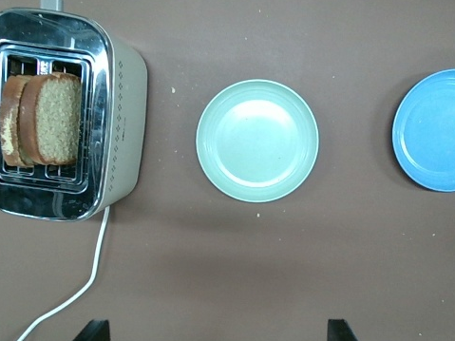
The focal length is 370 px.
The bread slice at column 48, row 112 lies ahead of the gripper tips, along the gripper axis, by 257 mm.
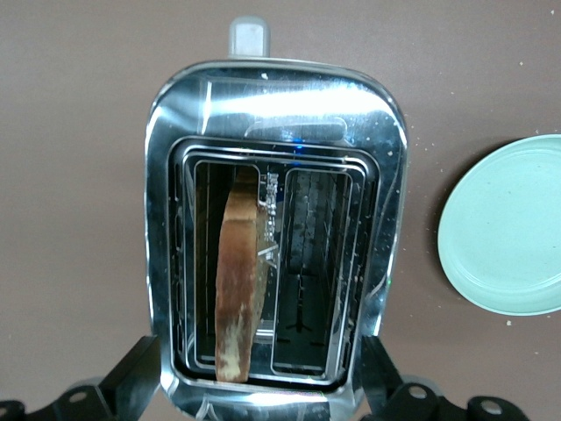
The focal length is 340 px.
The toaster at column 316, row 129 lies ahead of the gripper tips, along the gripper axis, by 25 mm.
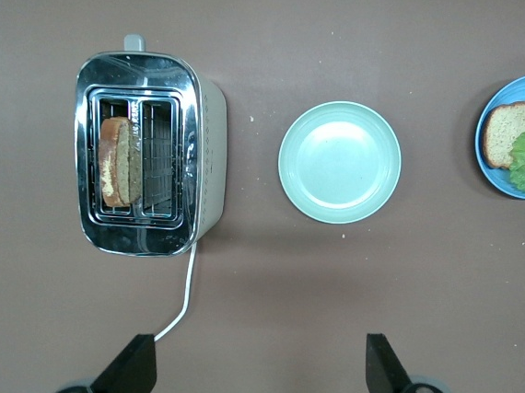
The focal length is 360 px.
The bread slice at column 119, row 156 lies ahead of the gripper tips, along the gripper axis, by 238 mm.
